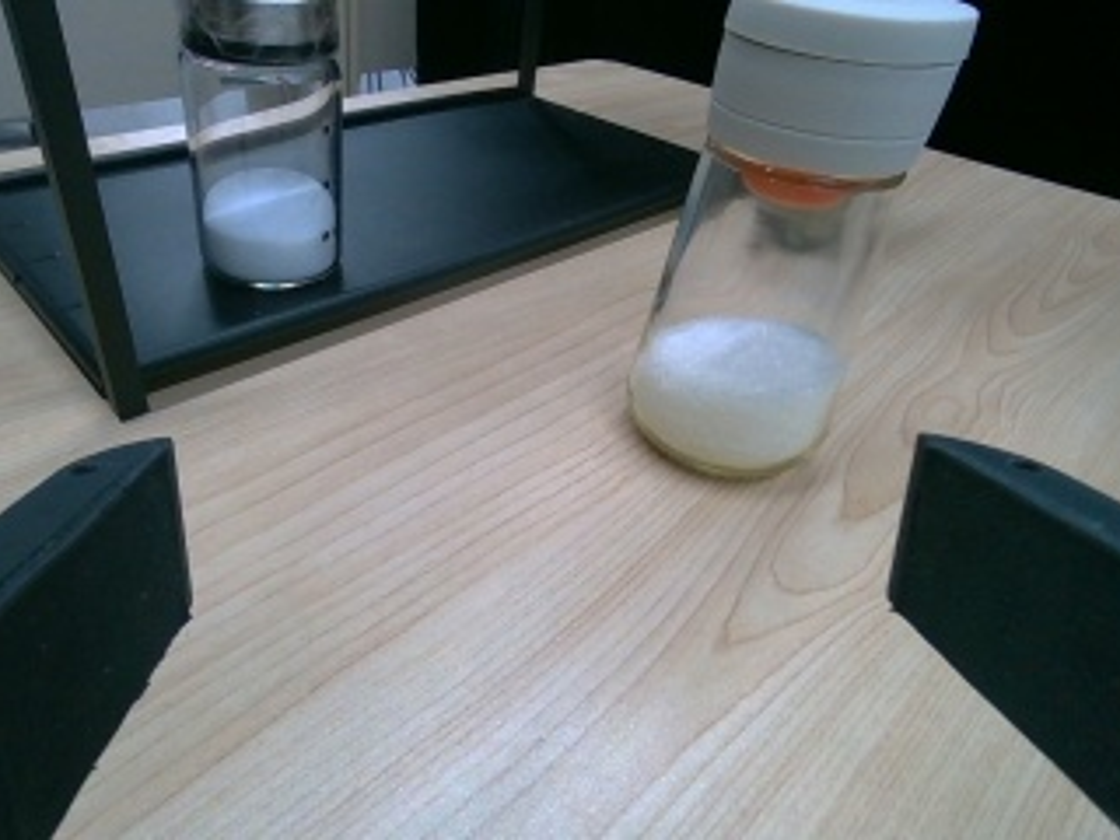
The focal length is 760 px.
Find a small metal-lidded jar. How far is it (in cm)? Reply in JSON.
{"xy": [264, 159], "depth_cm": 28.8}
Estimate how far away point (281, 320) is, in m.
0.29
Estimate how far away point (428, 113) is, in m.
0.52
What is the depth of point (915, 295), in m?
0.38
